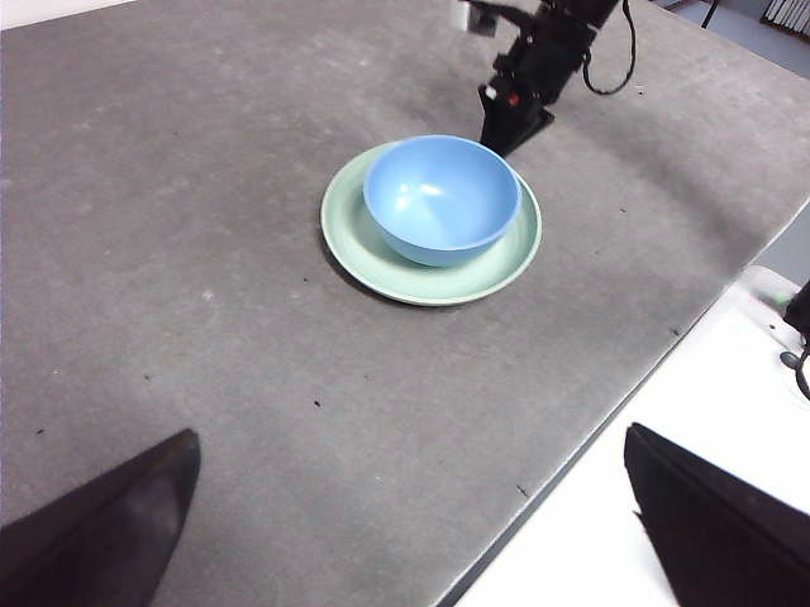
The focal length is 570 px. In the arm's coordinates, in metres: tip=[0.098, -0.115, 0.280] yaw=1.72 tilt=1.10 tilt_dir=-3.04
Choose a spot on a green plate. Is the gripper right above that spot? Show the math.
Green plate: at (417, 281)
Spot straight below the gripper: below the image
Gap right in the image ≈ 0.024 m
Gap up in the image ≈ 0.292 m
Image right, in the arm's axes = (cos(yaw), sin(yaw)) = (cos(1.72), sin(1.72)) = (-0.149, 0.989)
Image up, in the arm's axes = (-sin(yaw), cos(yaw)) = (-0.989, -0.149)
Move = gap right × image right + gap up × image up = 0.024 × (-0.149, 0.989) + 0.292 × (-0.989, -0.149) = (-0.292, -0.020) m
Target = tip + move = (0.098, -0.115) + (-0.292, -0.020) = (-0.194, -0.135) m
Distance to move = √((-0.292)² + (-0.020)²) = 0.293 m
Lined up (within 0.02 m)? 0.293 ≥ 0.02, so no
